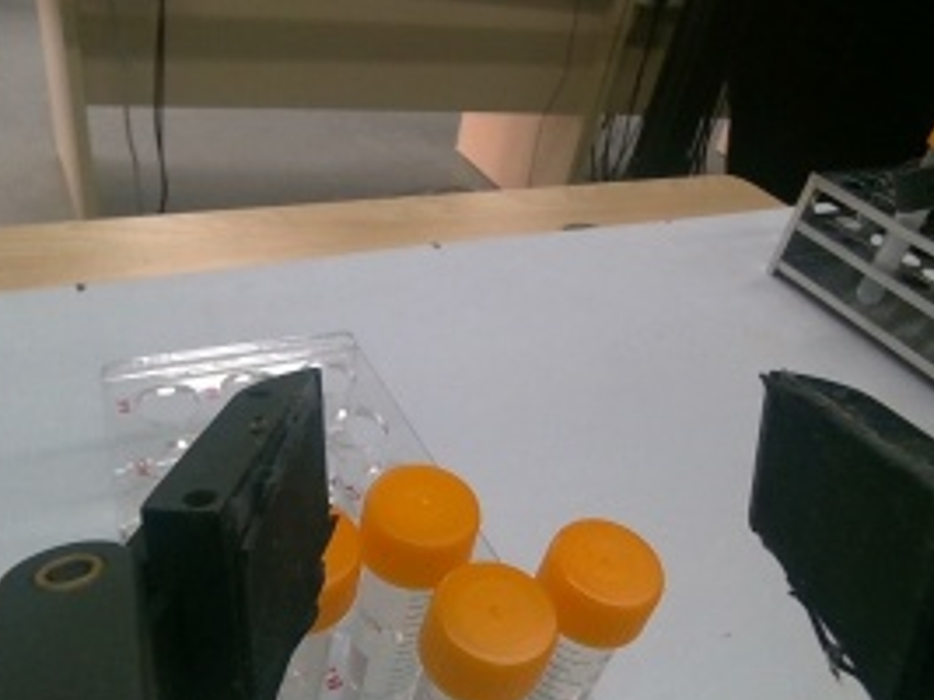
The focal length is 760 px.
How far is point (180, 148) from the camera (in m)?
2.08
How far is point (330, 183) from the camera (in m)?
2.10
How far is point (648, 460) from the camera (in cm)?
34.8
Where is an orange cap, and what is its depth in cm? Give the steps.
Position in the image: (487, 631)
Endpoints: (427, 609), (546, 660)
Apparent size = √((546 − 427)² + (660 − 609)²) = 129 px
Actual size ≈ 2.0 cm
Depth = focal length × actual size / apparent size = 760 × 2.0 / 129 = 11.8 cm
